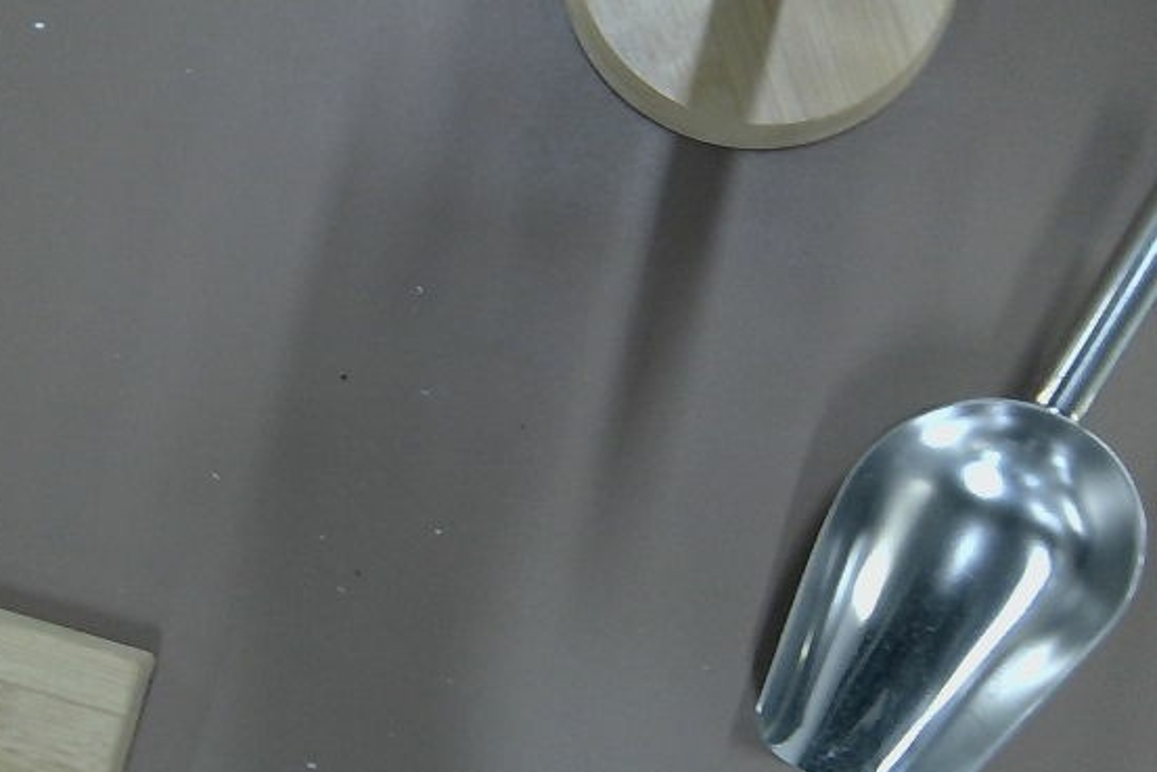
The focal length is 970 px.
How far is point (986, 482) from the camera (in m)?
0.320
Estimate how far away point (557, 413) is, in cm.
36.3
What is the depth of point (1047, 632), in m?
0.319
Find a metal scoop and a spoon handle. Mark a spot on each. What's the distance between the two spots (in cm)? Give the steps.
Metal scoop: pixel (978, 559), depth: about 32.2 cm
Spoon handle: pixel (1126, 298), depth: about 30.8 cm
Difference across the image: about 9.5 cm
Depth difference = 32.2 - 30.8 = 1.4 cm
Total distance = sqrt(difference across the image^2 + depth difference^2) = sqrt(9.5^2 + 1.4^2) = 9.6 cm
